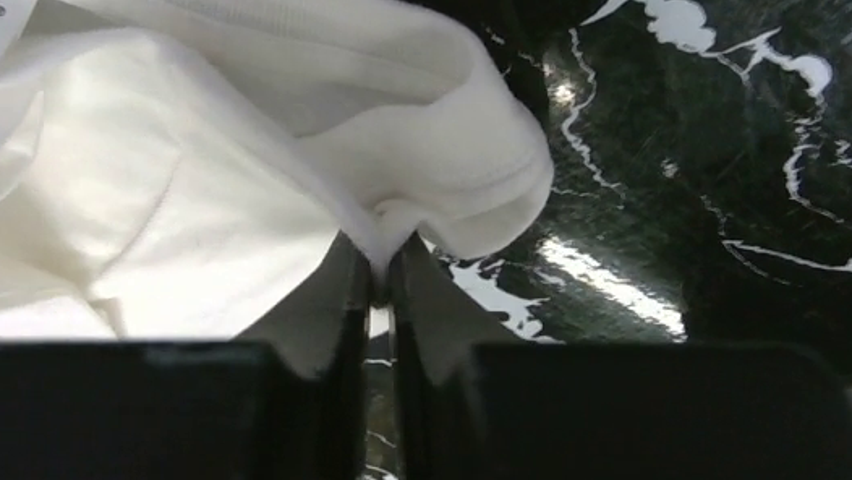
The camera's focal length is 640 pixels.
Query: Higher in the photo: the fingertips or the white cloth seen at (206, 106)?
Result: the white cloth seen at (206, 106)
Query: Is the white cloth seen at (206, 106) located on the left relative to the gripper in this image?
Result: yes
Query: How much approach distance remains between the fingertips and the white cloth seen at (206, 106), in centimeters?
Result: 0.9
